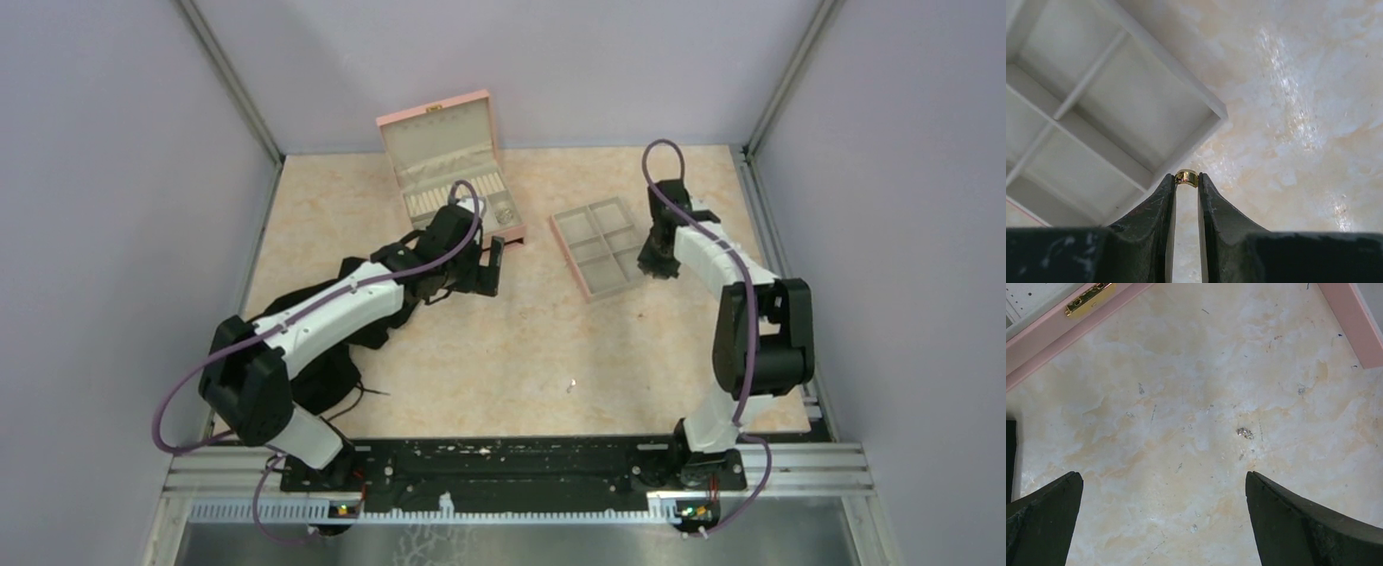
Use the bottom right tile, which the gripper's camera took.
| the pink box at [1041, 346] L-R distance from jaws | Left: 3.5 inches. |
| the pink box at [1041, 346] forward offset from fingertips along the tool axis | 4.3 inches. |
